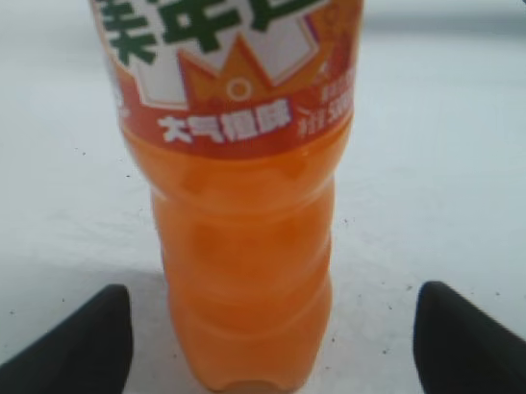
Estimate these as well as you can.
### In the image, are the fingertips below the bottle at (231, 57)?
yes

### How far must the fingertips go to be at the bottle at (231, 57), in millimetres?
about 68 millimetres

